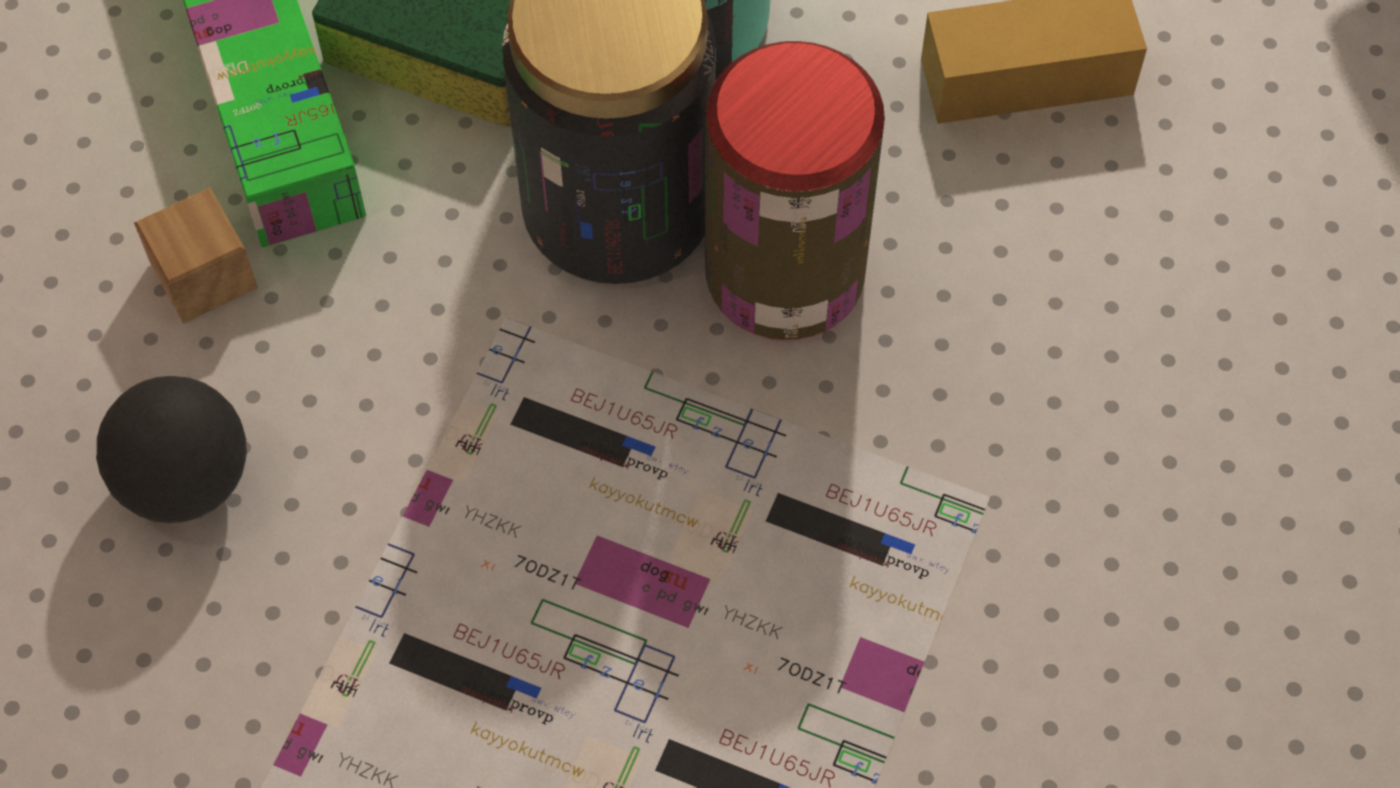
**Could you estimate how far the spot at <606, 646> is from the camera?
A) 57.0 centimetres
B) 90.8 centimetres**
B

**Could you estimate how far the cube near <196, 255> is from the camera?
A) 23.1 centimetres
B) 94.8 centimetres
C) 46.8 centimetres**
B

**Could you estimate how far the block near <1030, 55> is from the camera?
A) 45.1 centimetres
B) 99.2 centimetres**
B

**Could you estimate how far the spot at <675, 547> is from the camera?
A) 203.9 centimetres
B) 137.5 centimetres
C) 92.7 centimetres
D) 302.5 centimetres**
C

